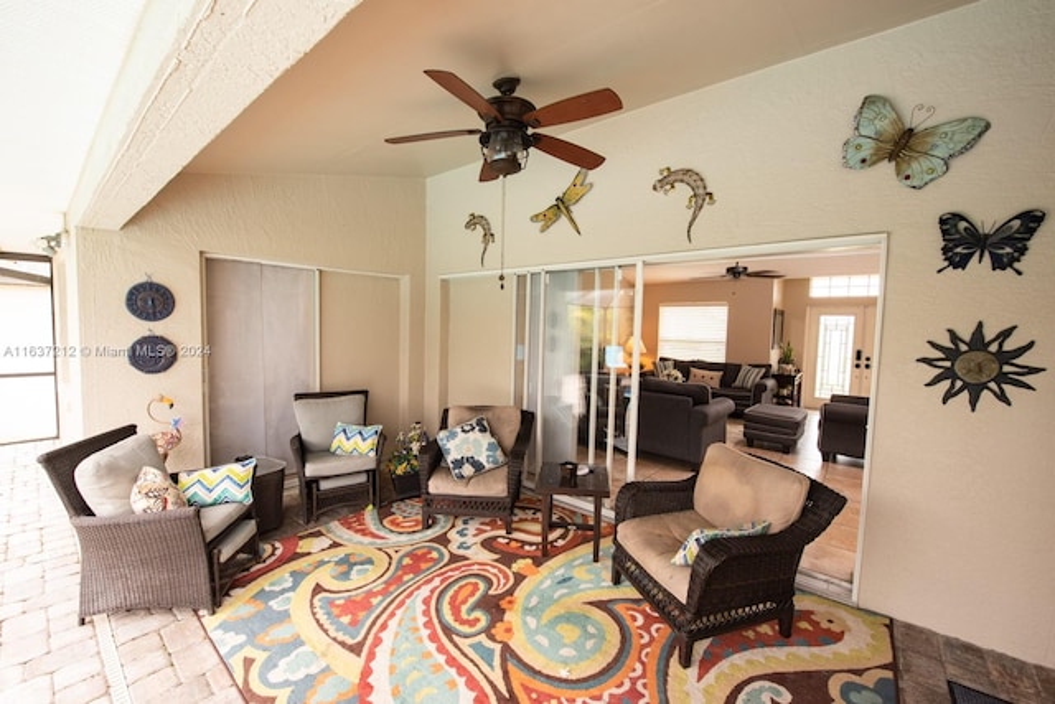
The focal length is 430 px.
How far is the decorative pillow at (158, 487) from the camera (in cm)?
234.4
